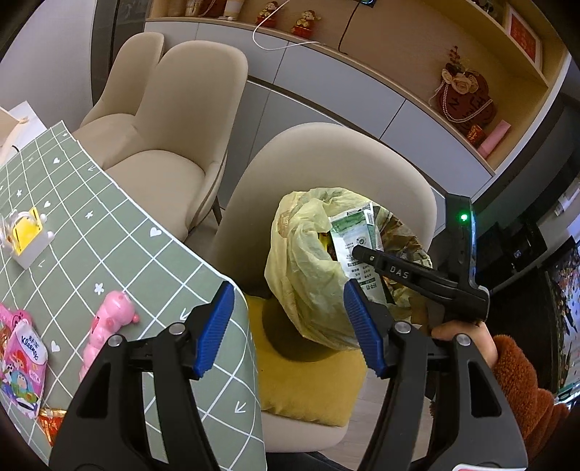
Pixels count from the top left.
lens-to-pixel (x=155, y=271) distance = 21.0 cm
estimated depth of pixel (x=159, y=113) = 64.6 cm
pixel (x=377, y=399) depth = 85.8 cm
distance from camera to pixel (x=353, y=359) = 41.9 cm
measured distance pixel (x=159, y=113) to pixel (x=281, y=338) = 83.9 cm
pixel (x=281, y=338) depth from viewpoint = 39.5 cm
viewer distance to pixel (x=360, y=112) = 62.1 cm
